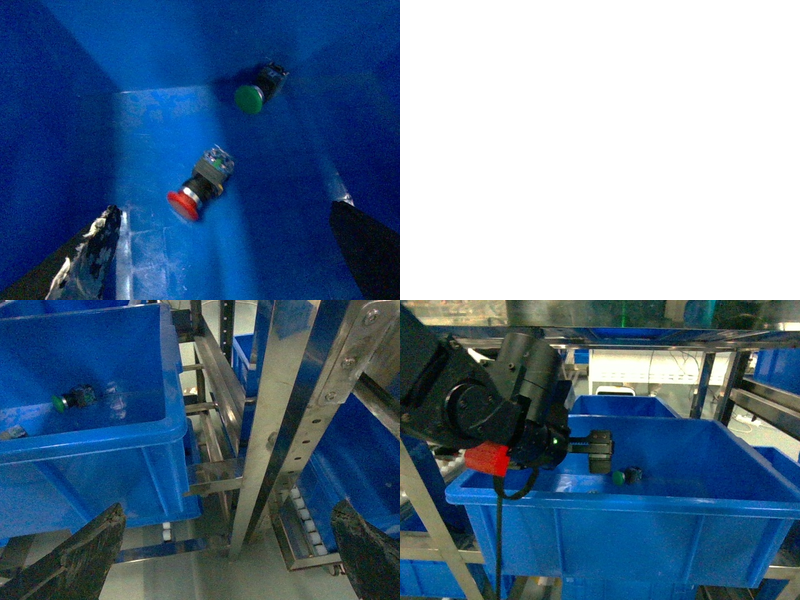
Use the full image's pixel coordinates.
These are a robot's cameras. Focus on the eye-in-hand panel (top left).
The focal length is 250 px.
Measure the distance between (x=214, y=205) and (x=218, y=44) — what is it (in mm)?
177

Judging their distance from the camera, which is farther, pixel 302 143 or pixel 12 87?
pixel 302 143

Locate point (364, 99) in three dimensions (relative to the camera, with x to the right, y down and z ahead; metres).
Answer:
(0.221, -0.080, 0.351)

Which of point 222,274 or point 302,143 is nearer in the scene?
point 222,274

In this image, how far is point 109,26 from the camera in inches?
9.45

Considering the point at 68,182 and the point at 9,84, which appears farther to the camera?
the point at 68,182

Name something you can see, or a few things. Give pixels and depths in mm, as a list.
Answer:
- red-capped button (201, 184): 239 mm
- green-capped button (250, 99): 289 mm

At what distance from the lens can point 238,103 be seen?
29.8 centimetres

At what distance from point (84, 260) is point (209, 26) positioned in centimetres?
25.3

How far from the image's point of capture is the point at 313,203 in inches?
10.86

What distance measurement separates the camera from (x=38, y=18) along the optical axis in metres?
0.218

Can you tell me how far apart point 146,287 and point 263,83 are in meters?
0.253

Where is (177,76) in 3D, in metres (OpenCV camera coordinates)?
(-0.035, -0.099, 0.312)

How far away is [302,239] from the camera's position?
0.257 metres

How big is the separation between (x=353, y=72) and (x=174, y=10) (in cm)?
27.3

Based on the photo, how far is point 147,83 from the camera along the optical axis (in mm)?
313

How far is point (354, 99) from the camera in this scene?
35.0 centimetres

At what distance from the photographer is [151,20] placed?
244mm
